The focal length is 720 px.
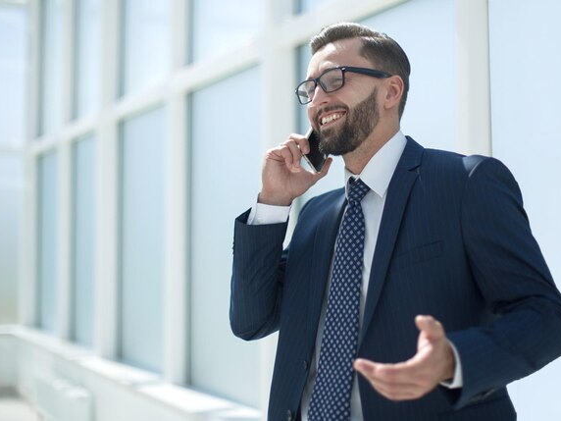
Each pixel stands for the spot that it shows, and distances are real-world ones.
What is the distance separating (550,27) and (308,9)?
5.13ft

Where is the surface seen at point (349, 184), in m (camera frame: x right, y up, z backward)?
(0.16, 0.06, -1.68)

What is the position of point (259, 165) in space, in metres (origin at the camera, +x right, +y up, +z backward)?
(-0.11, 0.24, -3.78)

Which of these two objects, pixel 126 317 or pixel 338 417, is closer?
pixel 338 417

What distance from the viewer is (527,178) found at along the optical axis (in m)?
2.17

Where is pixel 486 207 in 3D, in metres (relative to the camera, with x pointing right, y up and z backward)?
(0.40, 0.01, -1.39)

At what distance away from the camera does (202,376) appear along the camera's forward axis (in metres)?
4.40

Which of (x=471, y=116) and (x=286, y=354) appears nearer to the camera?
(x=286, y=354)

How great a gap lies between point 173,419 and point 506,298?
9.76 ft

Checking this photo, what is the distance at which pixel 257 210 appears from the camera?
5.85 feet

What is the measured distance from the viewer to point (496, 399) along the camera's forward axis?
141 centimetres

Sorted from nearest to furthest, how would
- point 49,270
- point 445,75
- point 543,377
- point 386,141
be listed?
point 386,141 < point 543,377 < point 445,75 < point 49,270

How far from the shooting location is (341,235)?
1630mm

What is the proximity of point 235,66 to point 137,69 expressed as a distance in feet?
6.17

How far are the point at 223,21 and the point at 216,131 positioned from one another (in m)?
0.66

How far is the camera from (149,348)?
5.17m

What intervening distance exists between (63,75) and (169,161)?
3202 mm

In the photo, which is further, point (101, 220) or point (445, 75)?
point (101, 220)

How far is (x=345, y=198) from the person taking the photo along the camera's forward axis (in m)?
1.75

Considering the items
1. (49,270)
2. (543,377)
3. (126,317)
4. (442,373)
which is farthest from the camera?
(49,270)

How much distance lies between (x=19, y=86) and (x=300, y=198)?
641cm

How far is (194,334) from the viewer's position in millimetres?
4501

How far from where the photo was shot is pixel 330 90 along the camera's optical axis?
1.65 meters
